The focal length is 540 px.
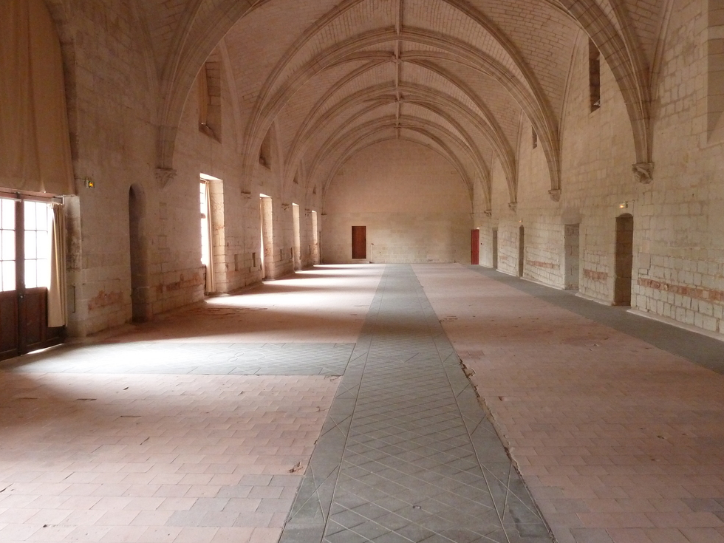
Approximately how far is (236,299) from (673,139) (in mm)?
9303

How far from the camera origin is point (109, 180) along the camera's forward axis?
815 centimetres

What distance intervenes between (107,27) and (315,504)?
7.90 meters

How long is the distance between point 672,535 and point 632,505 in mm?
289

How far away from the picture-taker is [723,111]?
7.23m

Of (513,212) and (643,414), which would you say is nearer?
(643,414)

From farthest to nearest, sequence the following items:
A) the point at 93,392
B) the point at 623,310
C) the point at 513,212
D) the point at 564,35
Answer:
the point at 513,212 → the point at 564,35 → the point at 623,310 → the point at 93,392

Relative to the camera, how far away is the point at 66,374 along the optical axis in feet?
18.7

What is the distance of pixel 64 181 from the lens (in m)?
7.07

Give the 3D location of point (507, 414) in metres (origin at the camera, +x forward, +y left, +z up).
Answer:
(4.23, -1.15, -1.12)

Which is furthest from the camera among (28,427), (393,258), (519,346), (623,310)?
(393,258)

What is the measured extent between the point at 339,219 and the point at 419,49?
13.6 meters

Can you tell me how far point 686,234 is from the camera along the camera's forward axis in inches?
315

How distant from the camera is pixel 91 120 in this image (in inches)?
299

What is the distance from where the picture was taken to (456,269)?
921 inches

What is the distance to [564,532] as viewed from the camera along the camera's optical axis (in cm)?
253

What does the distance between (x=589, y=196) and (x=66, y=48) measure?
10.3 metres

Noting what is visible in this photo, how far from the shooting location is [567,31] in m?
12.1

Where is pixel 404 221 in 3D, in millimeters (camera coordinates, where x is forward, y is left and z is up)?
(29061, -2315, 2730)

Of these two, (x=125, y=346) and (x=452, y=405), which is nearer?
(x=452, y=405)

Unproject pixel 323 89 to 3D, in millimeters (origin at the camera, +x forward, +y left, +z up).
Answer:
(18745, 1347, 6355)

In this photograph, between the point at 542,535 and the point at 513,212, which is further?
the point at 513,212

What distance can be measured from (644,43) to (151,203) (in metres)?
8.91
